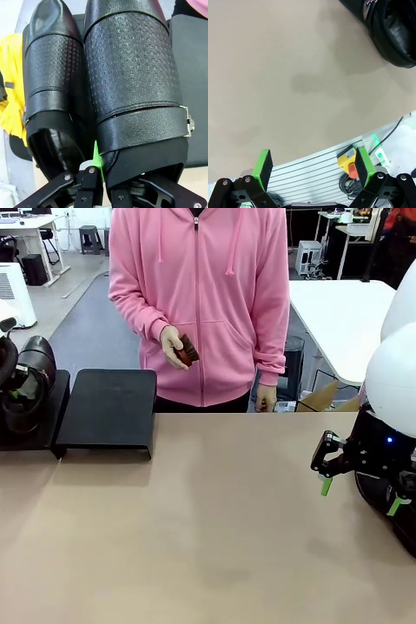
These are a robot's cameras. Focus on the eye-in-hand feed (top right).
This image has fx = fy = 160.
closer one? the yellow-and-red button at (x=348, y=161) / point (x=393, y=41)
Reply in plain English.
Answer: Depth-wise, of the yellow-and-red button at (x=348, y=161) and point (x=393, y=41), the nearer is point (x=393, y=41).
Figure out whether point (x=239, y=115) or point (x=257, y=17) is nearer the camera. Reply in plain English.
Answer: Looking at point (x=257, y=17) and point (x=239, y=115), the camera sits closer to point (x=257, y=17).
How far apart, point to point, are the yellow-and-red button at (x=348, y=161) and point (x=239, y=115)? Reply in plain English.
Answer: The segment joining the yellow-and-red button at (x=348, y=161) and point (x=239, y=115) has a length of 36.3 cm.
Give me the range from the camera to point (x=377, y=126). Reply in plain English.
Answer: The estimated depth of point (x=377, y=126) from the camera is 34.0 cm.
Point (x=393, y=41) is how far from point (x=287, y=74)? Reply in plain English.
Answer: A string stretched from point (x=287, y=74) to point (x=393, y=41) would measure 19.5 cm.
Please verify whether the lens is less than 49 cm from point (x=387, y=122). Yes or no?
Answer: yes
How much farther away does point (x=287, y=74) sit than point (x=403, y=43)? Reply in plain English.
Answer: With point (x=403, y=43) set to zero depth, point (x=287, y=74) sits at 7.3 cm.
Judging from the image, how far is point (x=387, y=122) from point (x=377, y=126)? Reply in plain English.
Answer: Point (x=377, y=126) lies at a distance from point (x=387, y=122) of about 2.6 cm.
